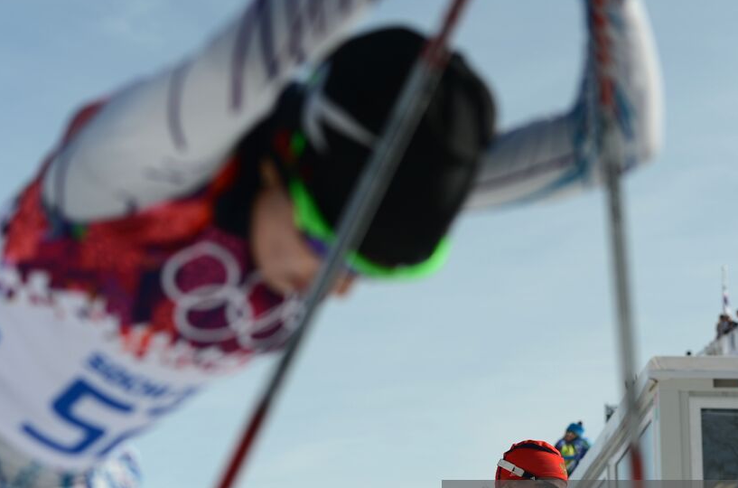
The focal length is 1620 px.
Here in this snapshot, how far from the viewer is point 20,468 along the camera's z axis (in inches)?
117

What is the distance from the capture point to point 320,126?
8.39 feet

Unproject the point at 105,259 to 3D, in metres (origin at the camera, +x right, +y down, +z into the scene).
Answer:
(-0.43, 0.03, 2.68)

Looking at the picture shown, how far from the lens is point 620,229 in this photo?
237 cm

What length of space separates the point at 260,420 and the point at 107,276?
1.62ft

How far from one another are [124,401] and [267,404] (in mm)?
560

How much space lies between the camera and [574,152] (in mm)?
2737

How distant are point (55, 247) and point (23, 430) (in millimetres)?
368

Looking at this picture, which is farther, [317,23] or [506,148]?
[506,148]

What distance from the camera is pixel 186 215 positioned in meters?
2.60

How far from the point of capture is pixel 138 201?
258 cm

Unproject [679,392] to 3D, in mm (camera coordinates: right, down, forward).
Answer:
(1838, 879, 9562)

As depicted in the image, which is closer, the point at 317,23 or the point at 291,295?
the point at 317,23

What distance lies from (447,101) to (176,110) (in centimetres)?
45

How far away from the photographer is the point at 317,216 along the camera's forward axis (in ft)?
8.50

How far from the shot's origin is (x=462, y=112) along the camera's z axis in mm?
2582

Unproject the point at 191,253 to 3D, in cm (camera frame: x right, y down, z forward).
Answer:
(-29, 2, 265)

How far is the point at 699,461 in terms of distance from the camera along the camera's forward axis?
950 cm

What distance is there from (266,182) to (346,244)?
378mm

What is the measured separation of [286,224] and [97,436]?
57 centimetres
